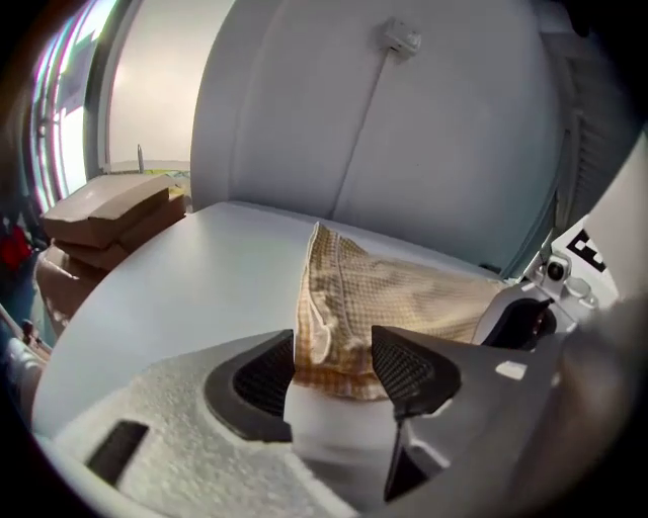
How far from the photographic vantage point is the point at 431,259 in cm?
36.9

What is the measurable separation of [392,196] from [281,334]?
43.6 centimetres

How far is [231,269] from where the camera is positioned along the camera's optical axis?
158 mm

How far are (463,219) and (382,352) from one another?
705 mm

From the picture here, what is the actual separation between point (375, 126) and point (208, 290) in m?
0.435

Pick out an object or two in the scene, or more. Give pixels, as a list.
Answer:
- small white fitting [402, 37]
- thin cable [366, 111]

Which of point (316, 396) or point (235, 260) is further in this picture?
point (235, 260)

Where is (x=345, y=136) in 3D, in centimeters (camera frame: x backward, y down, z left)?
(-28.6, -27.4, -3.9)

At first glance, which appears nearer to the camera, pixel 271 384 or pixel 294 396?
pixel 271 384

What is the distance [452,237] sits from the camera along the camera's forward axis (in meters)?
0.544

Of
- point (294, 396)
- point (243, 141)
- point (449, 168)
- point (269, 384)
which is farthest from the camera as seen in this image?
point (449, 168)

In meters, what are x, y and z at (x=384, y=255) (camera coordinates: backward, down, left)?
(-0.285, -0.005, -0.109)

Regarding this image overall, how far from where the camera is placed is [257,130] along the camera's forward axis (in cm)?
24.2

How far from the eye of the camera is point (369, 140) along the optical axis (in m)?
0.298

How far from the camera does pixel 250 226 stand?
245 mm

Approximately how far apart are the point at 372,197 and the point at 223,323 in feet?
1.347

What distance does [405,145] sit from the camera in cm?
31.3

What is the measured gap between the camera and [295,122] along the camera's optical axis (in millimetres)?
251
